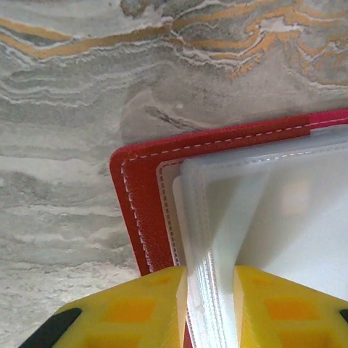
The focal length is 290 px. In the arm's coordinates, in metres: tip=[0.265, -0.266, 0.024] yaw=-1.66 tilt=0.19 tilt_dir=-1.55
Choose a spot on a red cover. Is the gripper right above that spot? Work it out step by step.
Red cover: at (141, 188)
Spot straight below the gripper: (208, 275)
Gap right in the image ≈ -0.019 m
Gap up in the image ≈ 0.032 m
Image right, in the arm's axes = (cos(yaw), sin(yaw)) = (cos(-1.66), sin(-1.66)) = (-0.089, -0.996)
Image up, in the arm's axes = (-sin(yaw), cos(yaw)) = (0.996, -0.089)
Move = gap right × image right + gap up × image up = -0.019 × (-0.089, -0.996) + 0.032 × (0.996, -0.089) = (0.034, 0.016) m
Target = tip + move = (0.265, -0.266) + (0.034, 0.016) = (0.299, -0.250) m
Distance to move = √(0.034² + 0.016²) = 0.038 m
Lined up (within 0.02 m)? 0.038 ≥ 0.02, so no
